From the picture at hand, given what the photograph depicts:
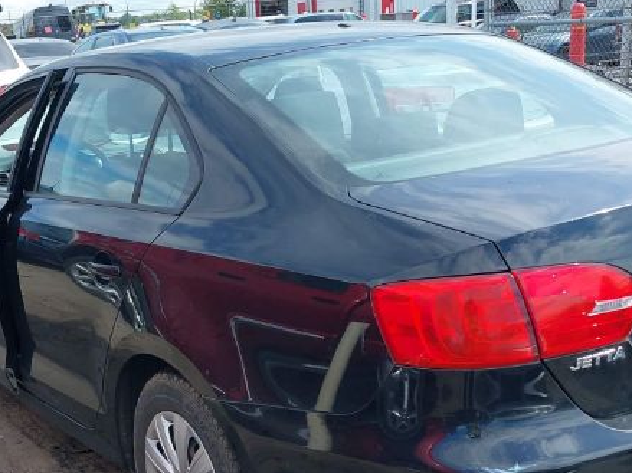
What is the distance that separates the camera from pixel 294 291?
2.39 meters

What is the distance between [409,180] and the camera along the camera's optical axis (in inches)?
103

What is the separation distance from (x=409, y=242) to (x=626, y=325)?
52 cm

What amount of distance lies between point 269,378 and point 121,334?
74 cm

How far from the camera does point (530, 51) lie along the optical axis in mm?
3776

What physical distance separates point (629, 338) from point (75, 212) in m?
1.87

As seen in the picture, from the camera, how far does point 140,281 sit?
291 cm

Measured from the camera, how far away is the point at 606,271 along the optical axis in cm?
223

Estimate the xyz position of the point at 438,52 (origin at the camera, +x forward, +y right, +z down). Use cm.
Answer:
(347, 41, -62)

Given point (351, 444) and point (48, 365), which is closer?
point (351, 444)

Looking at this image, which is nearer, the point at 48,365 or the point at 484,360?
the point at 484,360

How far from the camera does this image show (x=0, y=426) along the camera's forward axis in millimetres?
4558

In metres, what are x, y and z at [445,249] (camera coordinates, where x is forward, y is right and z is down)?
(2.21, 0.28, 0.03)

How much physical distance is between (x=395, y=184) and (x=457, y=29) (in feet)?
4.67

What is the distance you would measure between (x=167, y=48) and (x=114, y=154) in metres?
0.39

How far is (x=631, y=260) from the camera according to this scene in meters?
2.27

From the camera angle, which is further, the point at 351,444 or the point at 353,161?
the point at 353,161

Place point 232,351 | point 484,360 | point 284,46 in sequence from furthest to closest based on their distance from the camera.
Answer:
point 284,46 > point 232,351 > point 484,360

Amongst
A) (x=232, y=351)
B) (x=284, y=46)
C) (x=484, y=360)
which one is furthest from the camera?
(x=284, y=46)

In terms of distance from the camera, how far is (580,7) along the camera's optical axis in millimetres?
12096

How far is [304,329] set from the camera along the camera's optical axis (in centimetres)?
236

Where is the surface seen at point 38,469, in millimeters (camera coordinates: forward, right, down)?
(4068, -1147, 961)

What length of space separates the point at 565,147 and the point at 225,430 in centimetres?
124
